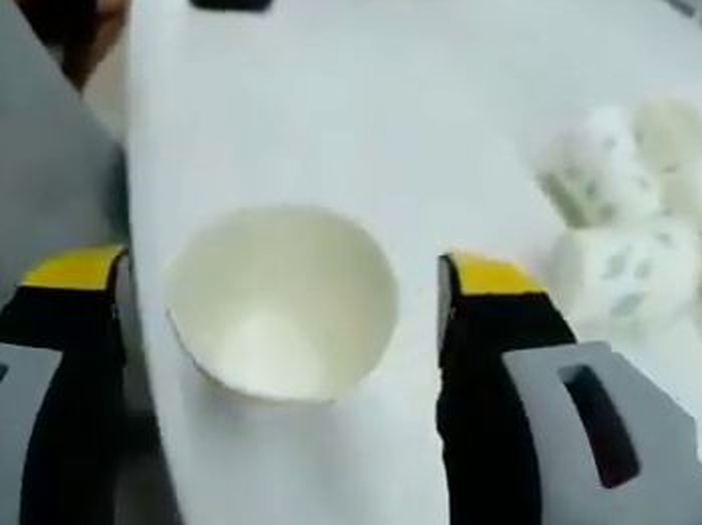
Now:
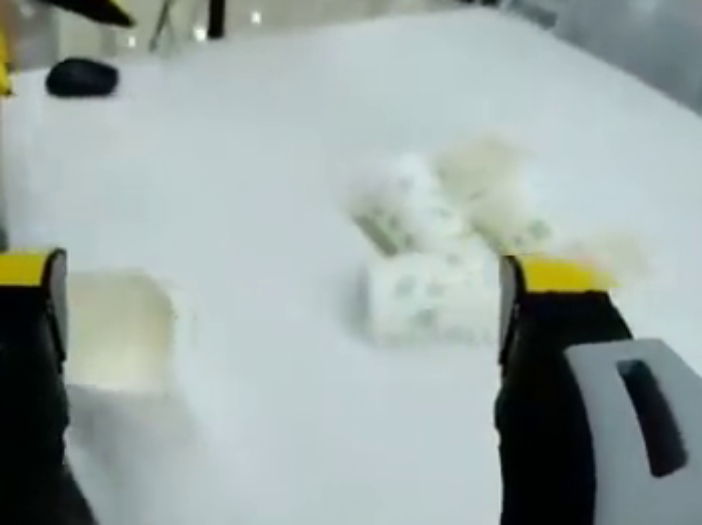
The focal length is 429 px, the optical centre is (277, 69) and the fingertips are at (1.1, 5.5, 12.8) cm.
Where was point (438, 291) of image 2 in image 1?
[644, 273]
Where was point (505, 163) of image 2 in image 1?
[698, 136]
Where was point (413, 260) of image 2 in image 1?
[618, 234]
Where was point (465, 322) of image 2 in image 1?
[662, 314]
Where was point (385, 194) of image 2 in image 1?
[583, 152]
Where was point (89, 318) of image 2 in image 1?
[245, 268]
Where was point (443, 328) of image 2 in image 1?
[641, 318]
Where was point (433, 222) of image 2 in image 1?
[634, 192]
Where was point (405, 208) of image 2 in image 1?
[606, 172]
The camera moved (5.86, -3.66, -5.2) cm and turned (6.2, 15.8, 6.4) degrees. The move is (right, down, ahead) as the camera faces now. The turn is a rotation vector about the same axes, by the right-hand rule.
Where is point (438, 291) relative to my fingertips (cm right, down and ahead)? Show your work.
In image 1: (644, 273)
Lens distortion: too large to triangulate
Estimated depth ≈ 22.8 cm
Right of the camera ≈ 10.0 cm
Down from the camera ≈ 13.8 cm
Offset = (right, down, depth) - fingertips = (10.0, 13.8, 22.8) - (1.1, 5.5, 12.8) = (8.9, 8.3, 10.0) cm
Between the fingers? no
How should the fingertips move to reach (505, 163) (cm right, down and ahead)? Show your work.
In image 1: (698, 136)
Lens distortion: too large to triangulate
Estimated depth ≈ 32.1 cm
Right of the camera ≈ 19.4 cm
Down from the camera ≈ 8.0 cm
Offset = (right, down, depth) - fingertips = (19.4, 8.0, 32.1) - (1.1, 5.5, 12.8) = (18.3, 2.5, 19.3) cm
Between the fingers? no
